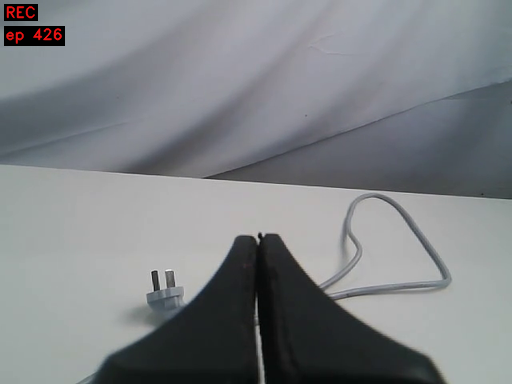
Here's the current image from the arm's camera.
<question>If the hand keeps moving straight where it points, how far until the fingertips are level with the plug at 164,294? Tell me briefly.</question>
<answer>Approx. 21.7 centimeters.</answer>
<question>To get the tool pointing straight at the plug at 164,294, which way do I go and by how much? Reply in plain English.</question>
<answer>8.9 centimeters left and 17.1 centimeters down to line up with the plug at 164,294.</answer>
